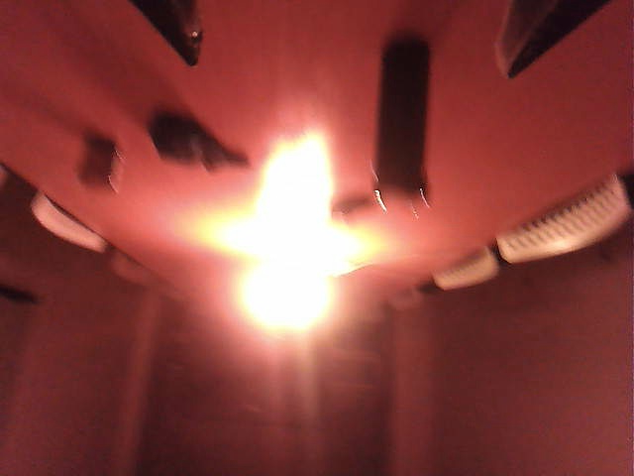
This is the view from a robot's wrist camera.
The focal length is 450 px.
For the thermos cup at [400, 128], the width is 2.5 in.
